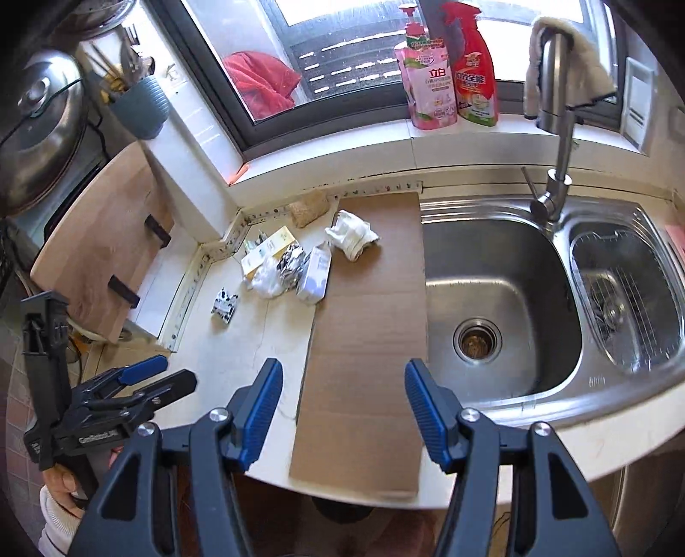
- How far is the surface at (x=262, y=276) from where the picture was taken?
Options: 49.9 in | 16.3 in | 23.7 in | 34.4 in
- 16.3 in
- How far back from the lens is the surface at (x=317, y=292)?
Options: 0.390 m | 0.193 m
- 0.390 m
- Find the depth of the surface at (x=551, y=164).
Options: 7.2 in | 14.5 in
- 14.5 in
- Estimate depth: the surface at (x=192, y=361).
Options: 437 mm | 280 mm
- 437 mm
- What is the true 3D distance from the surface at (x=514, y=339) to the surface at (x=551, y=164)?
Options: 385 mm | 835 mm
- 385 mm
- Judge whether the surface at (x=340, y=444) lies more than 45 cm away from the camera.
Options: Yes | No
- No
